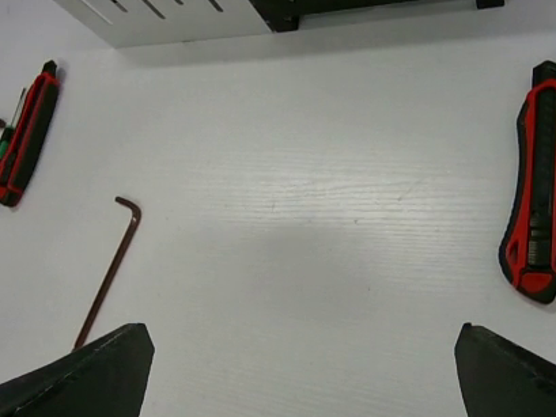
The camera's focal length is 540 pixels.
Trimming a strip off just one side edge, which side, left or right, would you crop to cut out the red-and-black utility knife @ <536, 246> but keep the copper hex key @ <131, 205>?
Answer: right
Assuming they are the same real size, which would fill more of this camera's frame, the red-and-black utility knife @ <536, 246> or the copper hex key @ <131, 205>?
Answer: the red-and-black utility knife
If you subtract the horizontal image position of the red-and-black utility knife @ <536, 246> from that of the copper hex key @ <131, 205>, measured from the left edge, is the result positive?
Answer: no
